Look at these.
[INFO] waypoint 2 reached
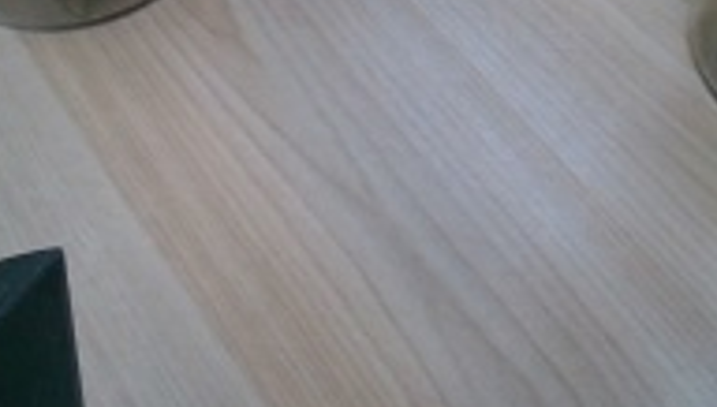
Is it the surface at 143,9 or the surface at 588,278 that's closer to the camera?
the surface at 588,278

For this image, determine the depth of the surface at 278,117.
0.169 meters

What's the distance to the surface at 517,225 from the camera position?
0.157 meters

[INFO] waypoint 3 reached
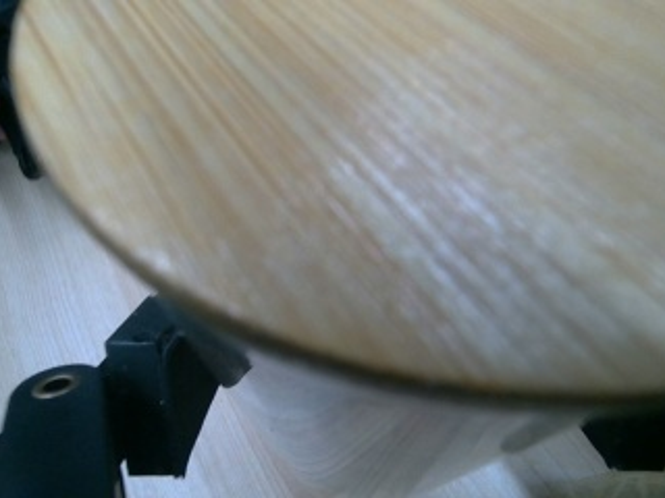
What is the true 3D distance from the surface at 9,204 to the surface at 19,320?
0.094 meters

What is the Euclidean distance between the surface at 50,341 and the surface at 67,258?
0.056 meters

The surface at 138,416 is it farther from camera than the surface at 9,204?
no

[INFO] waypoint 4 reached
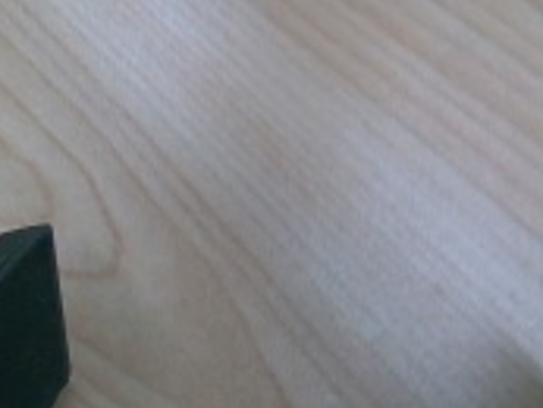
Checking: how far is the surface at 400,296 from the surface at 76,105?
0.064 meters

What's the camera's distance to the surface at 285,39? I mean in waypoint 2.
0.180 meters

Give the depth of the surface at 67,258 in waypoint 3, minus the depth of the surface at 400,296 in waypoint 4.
0.174 meters

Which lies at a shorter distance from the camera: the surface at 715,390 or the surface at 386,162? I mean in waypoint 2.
the surface at 715,390

